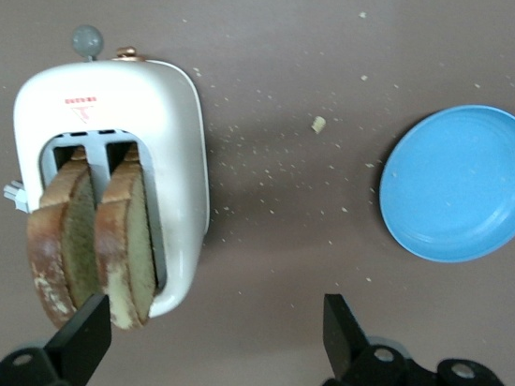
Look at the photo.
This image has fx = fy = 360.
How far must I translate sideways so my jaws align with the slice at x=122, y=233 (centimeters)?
left 6.2
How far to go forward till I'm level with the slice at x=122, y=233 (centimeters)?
5.9
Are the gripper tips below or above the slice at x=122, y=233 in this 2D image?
below
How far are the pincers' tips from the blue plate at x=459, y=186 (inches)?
16.0
